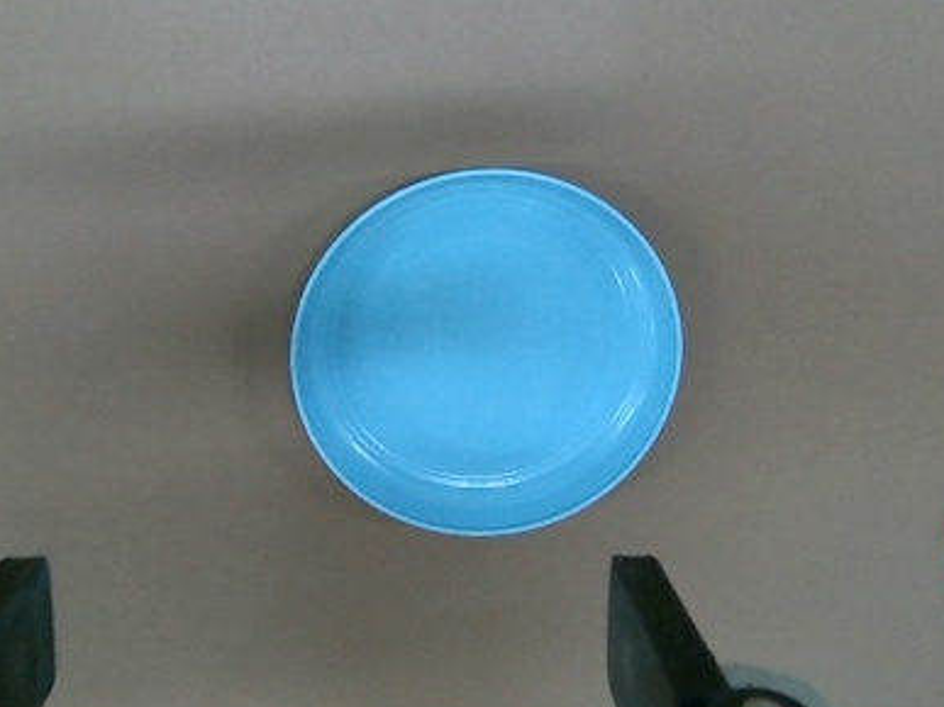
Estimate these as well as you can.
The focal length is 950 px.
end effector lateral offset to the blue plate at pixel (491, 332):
Right: 6 cm.
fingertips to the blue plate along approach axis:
33 cm.
